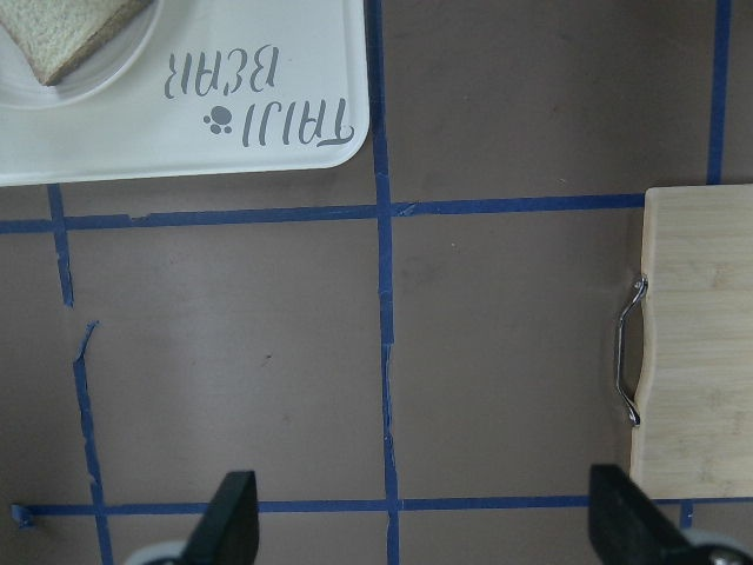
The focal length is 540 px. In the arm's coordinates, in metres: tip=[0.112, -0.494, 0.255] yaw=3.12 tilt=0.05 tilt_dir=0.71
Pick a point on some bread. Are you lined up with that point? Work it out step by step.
Bread: at (55, 32)
Spot straight below the gripper: (409, 315)
Error right in the picture ≈ -0.243 m
Error up in the picture ≈ 0.207 m
Picture right, in the arm's axes = (cos(yaw), sin(yaw)) = (cos(3.12), sin(3.12)) = (-1.000, 0.022)
Picture up, in the arm's axes = (-sin(yaw), cos(yaw)) = (-0.022, -1.000)
Move = error right × picture right + error up × picture up = -0.243 × (-1.000, 0.022) + 0.207 × (-0.022, -1.000) = (0.238, -0.212) m
New position = tip + move = (0.112, -0.494) + (0.238, -0.212) = (0.350, -0.706) m
Length of the move = √(0.238² + (-0.212)²) = 0.319 m
Lined up (within 0.02 m)? 0.319 ≥ 0.02, so no
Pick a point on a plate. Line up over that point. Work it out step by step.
Plate: at (111, 61)
Spot straight below the gripper: (409, 315)
Error right in the picture ≈ -0.210 m
Error up in the picture ≈ 0.189 m
Picture right, in the arm's axes = (cos(yaw), sin(yaw)) = (cos(3.12), sin(3.12)) = (-1.000, 0.022)
Picture up, in the arm's axes = (-sin(yaw), cos(yaw)) = (-0.022, -1.000)
Move = error right × picture right + error up × picture up = -0.210 × (-1.000, 0.022) + 0.189 × (-0.022, -1.000) = (0.206, -0.194) m
New position = tip + move = (0.112, -0.494) + (0.206, -0.194) = (0.318, -0.688) m
Length of the move = √(0.206² + (-0.194)²) = 0.283 m
Lined up before moving (within 0.02 m)? 0.283 ≥ 0.02, so no
